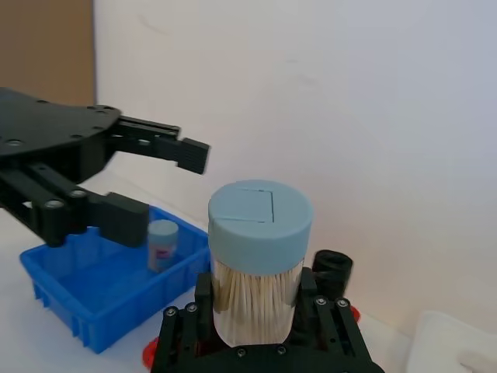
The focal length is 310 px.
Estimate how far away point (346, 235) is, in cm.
50.5
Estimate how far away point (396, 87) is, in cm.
40.7
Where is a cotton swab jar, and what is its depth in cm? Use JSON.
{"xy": [259, 217], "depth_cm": 12.3}
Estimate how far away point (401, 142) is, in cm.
42.1
